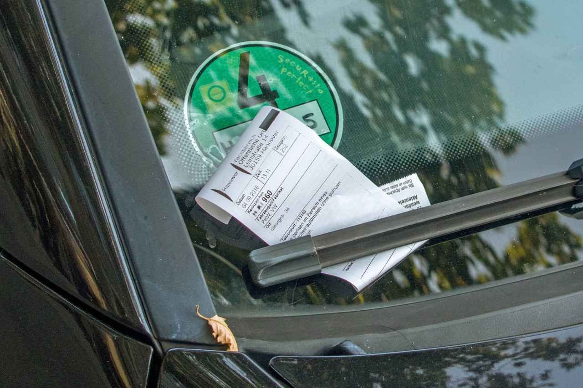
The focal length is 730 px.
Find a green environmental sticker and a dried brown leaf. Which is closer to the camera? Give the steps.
Green environmental sticker: pixel (255, 90), depth: about 38.6 cm
Dried brown leaf: pixel (221, 331), depth: about 32.0 cm
Comparison: 32.0 < 38.6
Closer to the camera: dried brown leaf
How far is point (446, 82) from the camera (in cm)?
40.1
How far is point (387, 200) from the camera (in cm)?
36.5
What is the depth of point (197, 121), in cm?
37.9
